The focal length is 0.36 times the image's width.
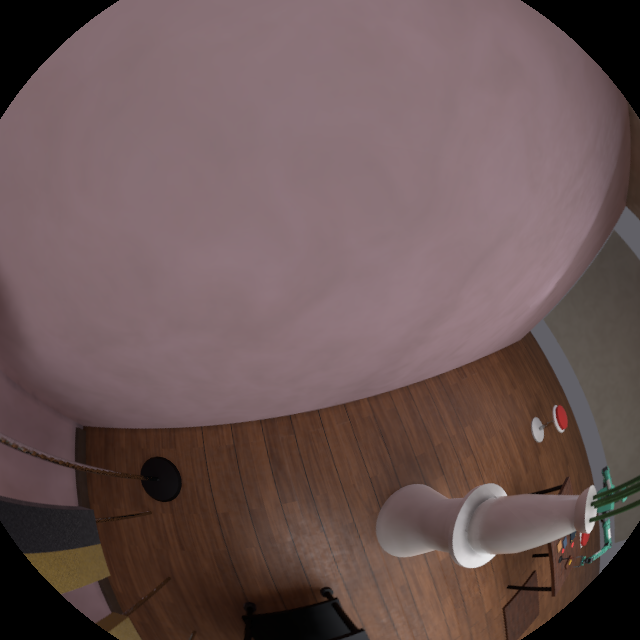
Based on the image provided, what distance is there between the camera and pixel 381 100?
299 mm

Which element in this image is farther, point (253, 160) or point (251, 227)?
point (251, 227)

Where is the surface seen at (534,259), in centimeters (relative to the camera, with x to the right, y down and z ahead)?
(142.6, -40.2, 99.7)

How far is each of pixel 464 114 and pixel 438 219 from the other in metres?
0.347

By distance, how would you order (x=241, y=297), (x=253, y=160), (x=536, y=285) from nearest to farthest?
(x=253, y=160) → (x=241, y=297) → (x=536, y=285)

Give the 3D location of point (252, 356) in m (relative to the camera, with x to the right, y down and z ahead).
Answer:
(-0.285, 0.154, 0.926)

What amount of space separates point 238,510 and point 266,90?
217.0cm

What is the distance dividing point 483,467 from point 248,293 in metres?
2.955

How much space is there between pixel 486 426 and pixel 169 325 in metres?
3.256

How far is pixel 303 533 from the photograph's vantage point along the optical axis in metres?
1.208

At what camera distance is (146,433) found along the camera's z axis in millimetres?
1382

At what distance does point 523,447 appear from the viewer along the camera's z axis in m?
1.939

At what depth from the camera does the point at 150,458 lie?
1257mm

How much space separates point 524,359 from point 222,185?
510.7 cm

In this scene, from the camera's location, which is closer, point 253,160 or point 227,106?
point 227,106

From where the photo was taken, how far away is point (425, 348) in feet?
4.912

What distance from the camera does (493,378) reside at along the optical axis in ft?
8.647

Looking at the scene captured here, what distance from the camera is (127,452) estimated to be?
120.7 centimetres

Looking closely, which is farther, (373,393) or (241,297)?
(373,393)

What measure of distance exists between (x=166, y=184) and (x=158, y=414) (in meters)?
1.512

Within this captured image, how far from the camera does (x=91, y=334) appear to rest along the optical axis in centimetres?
52.4

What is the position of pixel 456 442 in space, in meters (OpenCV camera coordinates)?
(1.496, 1.342, 1.931)

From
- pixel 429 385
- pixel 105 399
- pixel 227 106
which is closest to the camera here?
pixel 227 106
